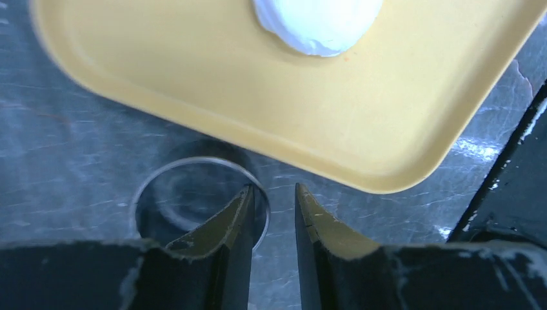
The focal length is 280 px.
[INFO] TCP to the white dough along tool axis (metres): 0.04
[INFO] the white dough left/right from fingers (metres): right: 0.02
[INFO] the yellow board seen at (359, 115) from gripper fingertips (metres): 0.06
